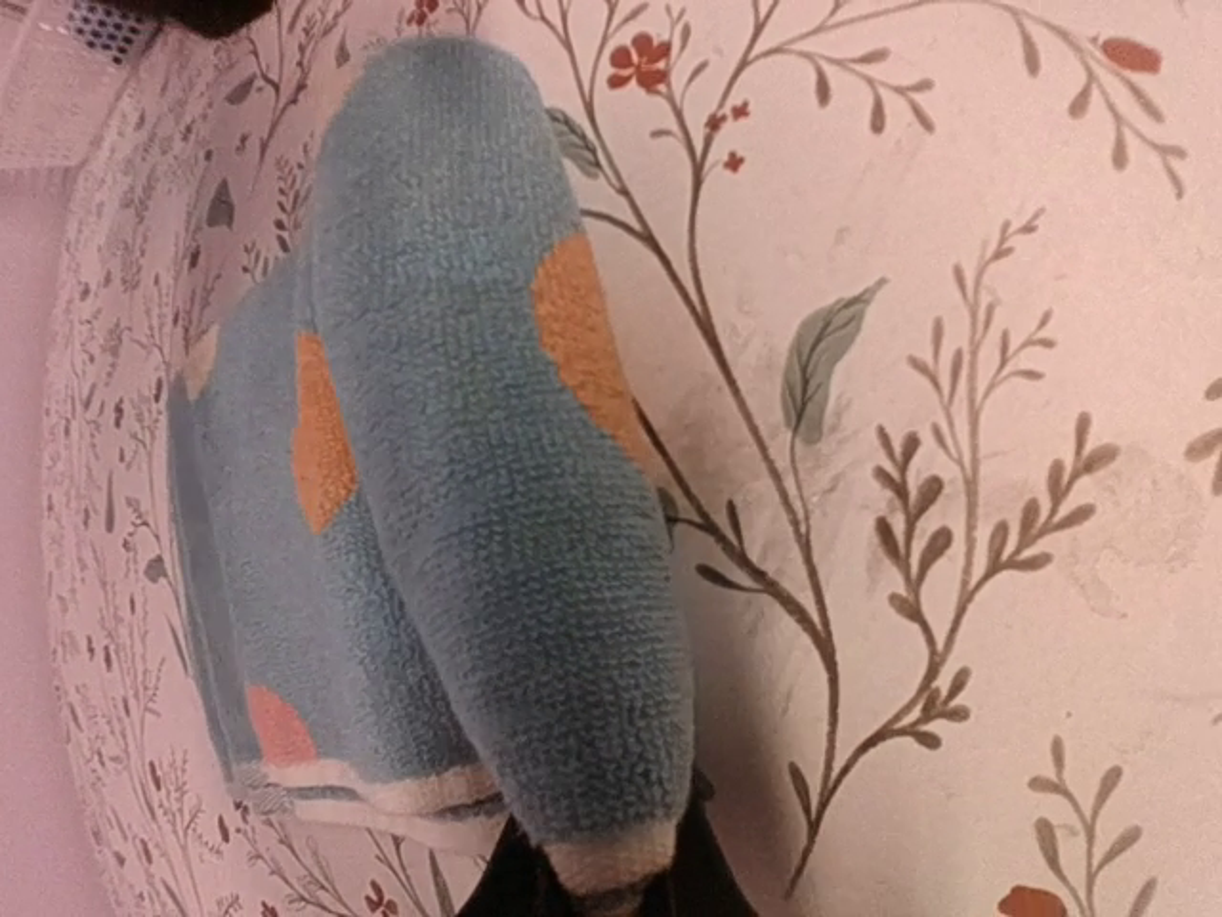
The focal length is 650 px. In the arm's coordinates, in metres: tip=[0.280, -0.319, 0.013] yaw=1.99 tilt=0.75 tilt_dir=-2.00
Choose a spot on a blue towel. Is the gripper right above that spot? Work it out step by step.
Blue towel: at (434, 629)
Where the gripper would land: (641, 756)
Offset right in the picture ≈ -0.005 m
Offset up in the picture ≈ 0.028 m
Picture right, in the arm's axes = (cos(yaw), sin(yaw)) = (cos(1.99), sin(1.99)) = (-0.407, 0.913)
Picture up, in the arm's axes = (-sin(yaw), cos(yaw)) = (-0.913, -0.407)
Move = offset right × picture right + offset up × picture up = -0.005 × (-0.407, 0.913) + 0.028 × (-0.913, -0.407) = (-0.024, -0.016) m
Goal = tip + move = (0.280, -0.319) + (-0.024, -0.016) = (0.256, -0.335) m
Distance to move = √((-0.024)² + (-0.016)²) = 0.029 m
Lined up (within 0.02 m)? 0.029 ≥ 0.02, so no
